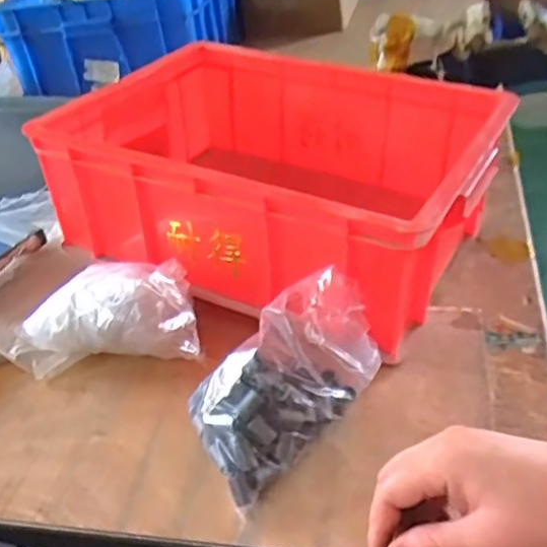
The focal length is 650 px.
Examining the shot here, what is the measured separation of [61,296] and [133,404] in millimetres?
114

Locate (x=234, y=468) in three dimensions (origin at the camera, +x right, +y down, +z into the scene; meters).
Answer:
(-0.026, 0.132, 0.444)

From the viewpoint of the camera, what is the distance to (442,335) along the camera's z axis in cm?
57.5

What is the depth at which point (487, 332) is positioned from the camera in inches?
23.32

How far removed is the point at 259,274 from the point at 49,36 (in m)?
0.89

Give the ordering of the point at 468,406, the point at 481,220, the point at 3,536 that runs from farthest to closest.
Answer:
the point at 481,220 > the point at 468,406 > the point at 3,536

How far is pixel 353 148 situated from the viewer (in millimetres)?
764

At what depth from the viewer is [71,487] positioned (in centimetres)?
48.8

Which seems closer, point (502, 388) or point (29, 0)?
point (502, 388)

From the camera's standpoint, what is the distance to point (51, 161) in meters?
0.62

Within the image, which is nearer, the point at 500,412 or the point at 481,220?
the point at 500,412

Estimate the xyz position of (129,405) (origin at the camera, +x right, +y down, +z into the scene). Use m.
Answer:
(-0.120, 0.110, 0.547)

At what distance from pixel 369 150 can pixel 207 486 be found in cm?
44.1

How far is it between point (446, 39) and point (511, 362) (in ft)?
1.83

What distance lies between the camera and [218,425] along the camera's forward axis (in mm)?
455

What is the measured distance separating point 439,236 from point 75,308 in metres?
0.32

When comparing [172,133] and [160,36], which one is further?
[160,36]

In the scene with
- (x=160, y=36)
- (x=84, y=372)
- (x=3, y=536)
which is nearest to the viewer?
(x=3, y=536)

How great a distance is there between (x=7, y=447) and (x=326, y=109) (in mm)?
483

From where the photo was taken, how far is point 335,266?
52.3cm

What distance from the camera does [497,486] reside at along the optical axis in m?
0.33

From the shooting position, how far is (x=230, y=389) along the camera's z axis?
462 mm

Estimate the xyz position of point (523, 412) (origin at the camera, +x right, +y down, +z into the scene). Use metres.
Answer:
(0.196, 0.109, 0.513)
